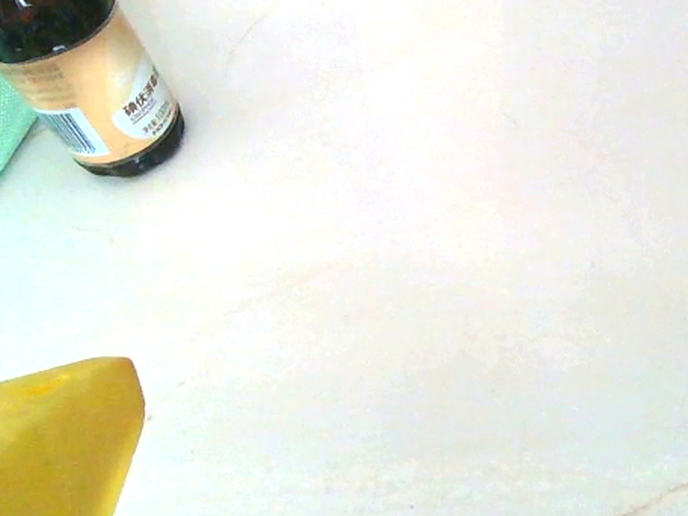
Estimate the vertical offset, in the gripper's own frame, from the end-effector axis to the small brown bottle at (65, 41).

Up: 27 mm.

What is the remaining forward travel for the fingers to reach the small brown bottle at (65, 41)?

116 mm.

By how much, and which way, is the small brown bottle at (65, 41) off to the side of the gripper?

Left: 117 mm.

